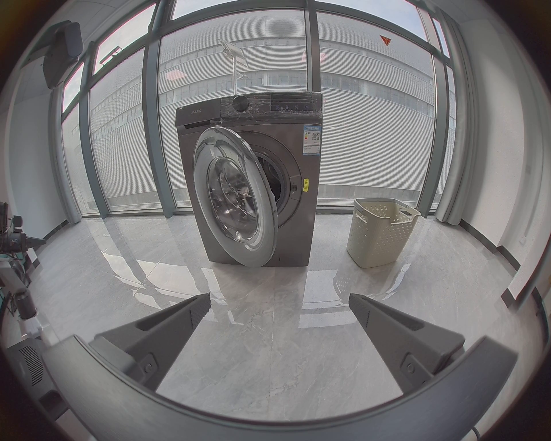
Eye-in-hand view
Guess how far pixel <365, 109> is from the lens. Use inches. -> 38.6 inches.
Which is farther from the spot the photo was taken from, the cream perforated laundry basket @ <380, 231> or pixel <352, 103>? -> Pixel <352, 103>.
Pixel <311, 134> vs the grey front-loading washing machine @ <298, 173>: is the first one farther from the camera? -> No.
